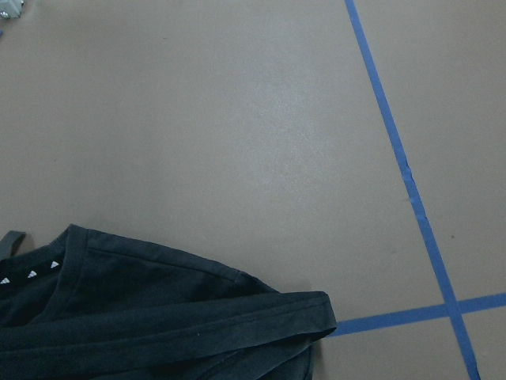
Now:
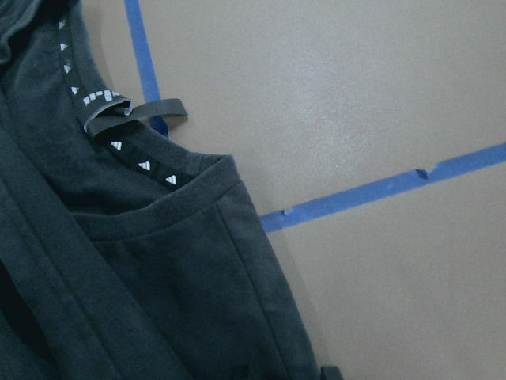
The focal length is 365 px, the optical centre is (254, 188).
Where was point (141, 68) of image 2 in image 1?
out of view
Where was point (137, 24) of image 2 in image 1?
out of view
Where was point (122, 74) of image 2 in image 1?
out of view
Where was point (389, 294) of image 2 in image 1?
out of view
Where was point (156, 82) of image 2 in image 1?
out of view
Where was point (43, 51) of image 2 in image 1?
out of view
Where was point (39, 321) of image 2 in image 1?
out of view
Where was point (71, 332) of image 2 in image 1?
out of view
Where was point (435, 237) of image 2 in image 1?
out of view
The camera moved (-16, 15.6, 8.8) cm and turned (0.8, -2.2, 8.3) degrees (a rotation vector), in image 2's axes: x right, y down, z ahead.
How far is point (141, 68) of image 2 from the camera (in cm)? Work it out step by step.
Same point in image 1: out of view, so can't triangulate
Estimated depth ≈ 23.8 cm
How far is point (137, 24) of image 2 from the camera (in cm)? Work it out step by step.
Same point in image 1: out of view, so can't triangulate
Estimated depth ≈ 25.4 cm
